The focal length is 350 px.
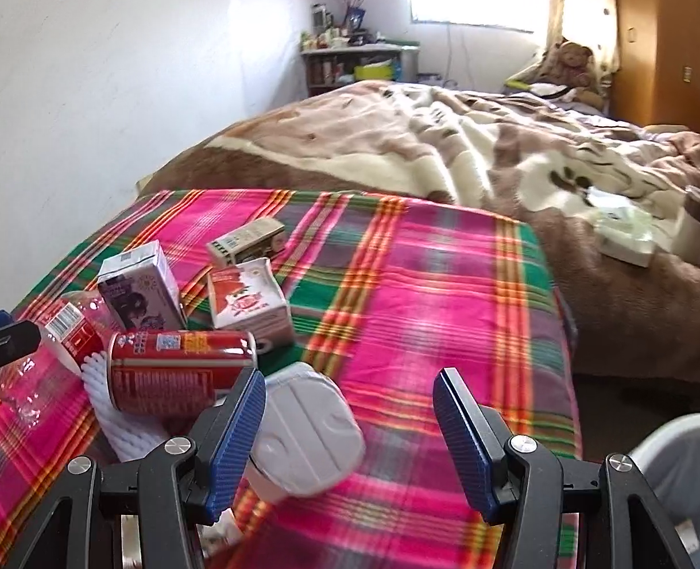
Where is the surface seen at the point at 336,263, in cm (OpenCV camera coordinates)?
(-1.2, -1.9, 32.0)

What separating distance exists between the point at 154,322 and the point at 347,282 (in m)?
0.161

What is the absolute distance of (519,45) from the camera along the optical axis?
182.4cm

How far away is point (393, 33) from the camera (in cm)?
209.5

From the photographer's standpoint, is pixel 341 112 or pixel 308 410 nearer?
pixel 308 410

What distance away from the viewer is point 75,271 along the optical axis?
1.124 feet

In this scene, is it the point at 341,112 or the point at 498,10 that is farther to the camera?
the point at 498,10

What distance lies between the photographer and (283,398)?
0.414ft

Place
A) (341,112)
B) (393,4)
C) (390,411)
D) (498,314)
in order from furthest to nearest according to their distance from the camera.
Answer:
(393,4) > (341,112) > (498,314) > (390,411)

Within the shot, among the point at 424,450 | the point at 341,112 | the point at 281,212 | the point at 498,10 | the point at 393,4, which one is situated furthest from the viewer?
the point at 393,4

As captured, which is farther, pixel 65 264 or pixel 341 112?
pixel 341 112

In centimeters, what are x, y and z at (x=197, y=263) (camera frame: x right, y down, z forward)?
(-15.4, -2.1, 33.7)

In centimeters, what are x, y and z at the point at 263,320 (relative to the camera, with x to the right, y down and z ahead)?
(-5.5, 2.3, 22.3)

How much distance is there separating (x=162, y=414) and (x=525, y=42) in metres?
2.717

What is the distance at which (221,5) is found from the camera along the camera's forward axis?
1279 mm

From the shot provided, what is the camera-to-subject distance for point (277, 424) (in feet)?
0.394

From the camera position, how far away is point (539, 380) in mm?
205

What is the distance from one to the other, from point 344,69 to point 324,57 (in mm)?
167

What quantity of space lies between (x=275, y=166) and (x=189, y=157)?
0.744 ft

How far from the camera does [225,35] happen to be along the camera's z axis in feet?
4.567

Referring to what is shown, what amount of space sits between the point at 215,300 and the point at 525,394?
21.7 centimetres

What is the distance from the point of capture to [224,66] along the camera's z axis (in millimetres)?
1470

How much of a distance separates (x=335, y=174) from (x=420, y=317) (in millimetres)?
424
